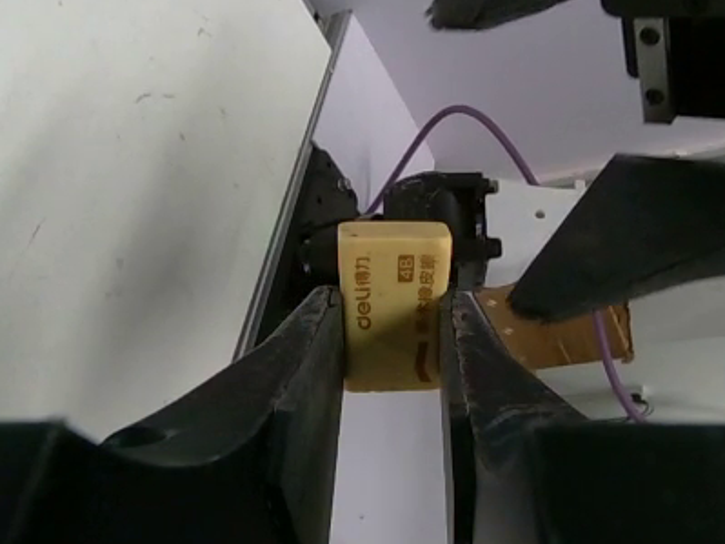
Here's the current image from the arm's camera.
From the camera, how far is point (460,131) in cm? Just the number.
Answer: 81.5
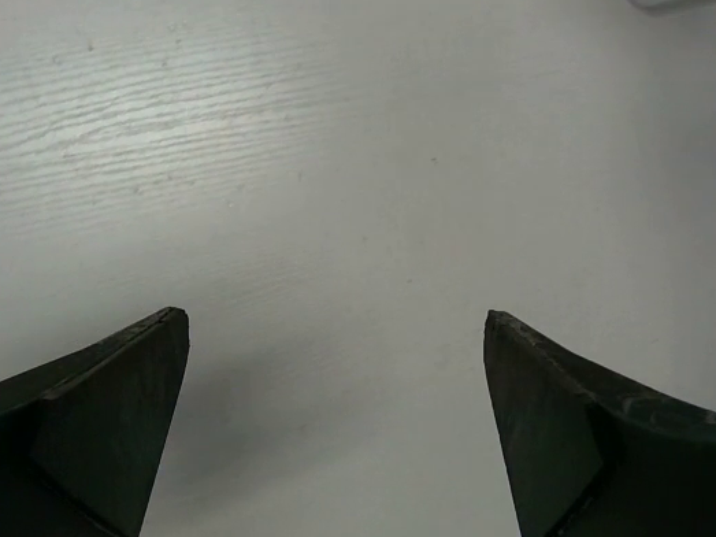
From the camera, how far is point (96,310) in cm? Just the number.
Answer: 27.8
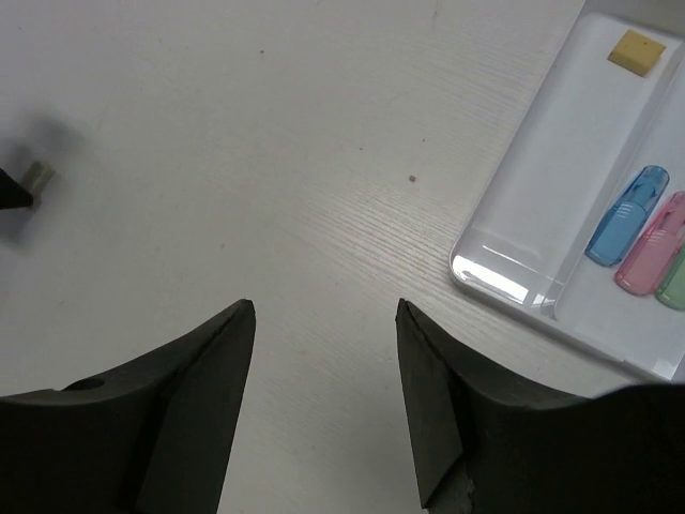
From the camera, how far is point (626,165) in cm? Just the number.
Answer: 33.1
